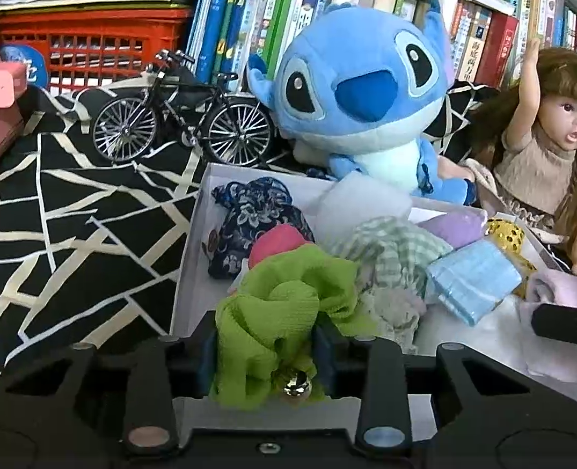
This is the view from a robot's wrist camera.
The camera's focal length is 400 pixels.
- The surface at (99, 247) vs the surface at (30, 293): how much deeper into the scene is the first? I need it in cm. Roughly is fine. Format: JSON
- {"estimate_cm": 5}
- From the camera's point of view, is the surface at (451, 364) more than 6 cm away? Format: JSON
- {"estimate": true}
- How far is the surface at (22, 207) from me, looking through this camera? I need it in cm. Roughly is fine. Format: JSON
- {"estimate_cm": 25}
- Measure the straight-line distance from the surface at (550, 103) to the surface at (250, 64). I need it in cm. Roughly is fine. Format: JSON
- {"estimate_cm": 31}
